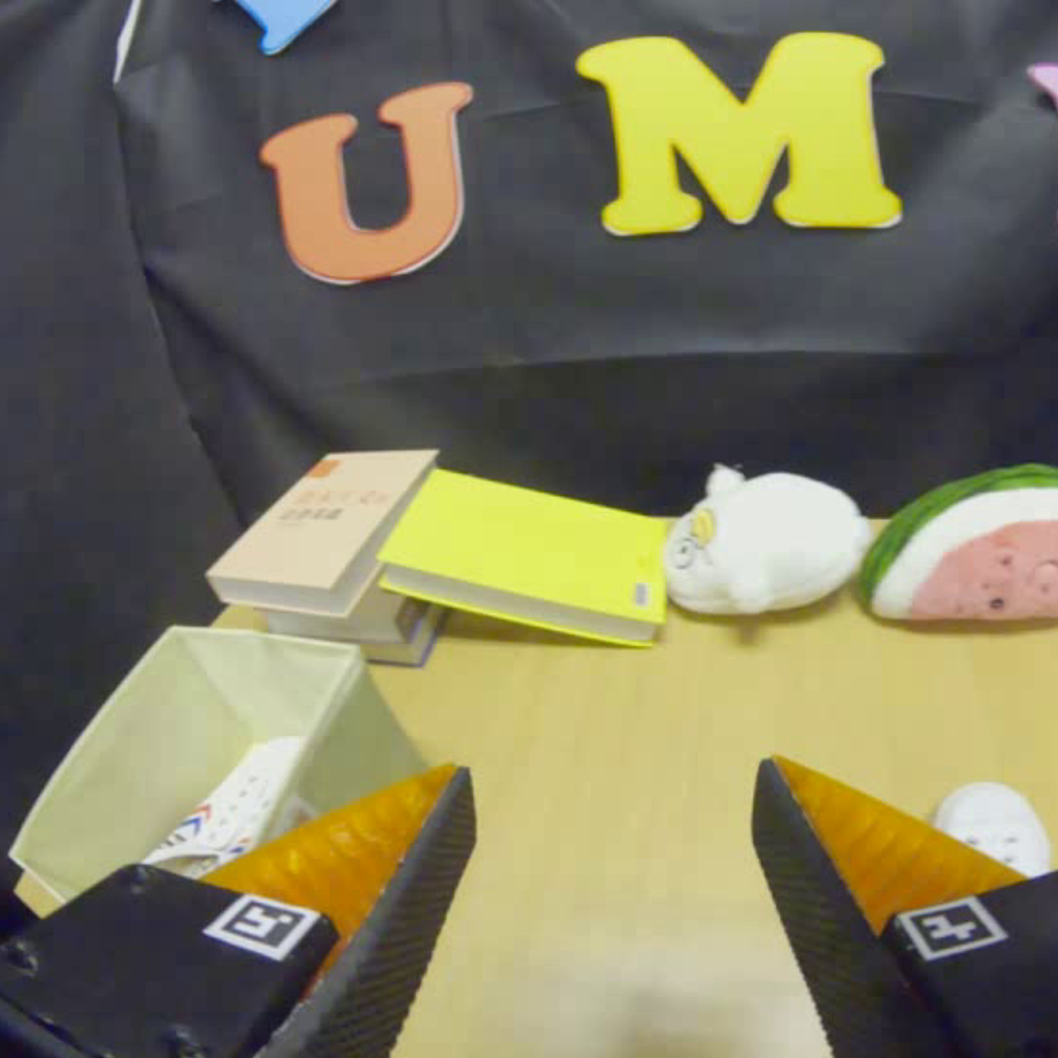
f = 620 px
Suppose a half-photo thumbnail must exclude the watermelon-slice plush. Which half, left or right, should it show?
Left
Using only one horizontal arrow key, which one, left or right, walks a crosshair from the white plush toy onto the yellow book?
Left
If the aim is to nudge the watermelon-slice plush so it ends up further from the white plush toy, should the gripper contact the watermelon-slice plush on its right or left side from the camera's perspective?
Left
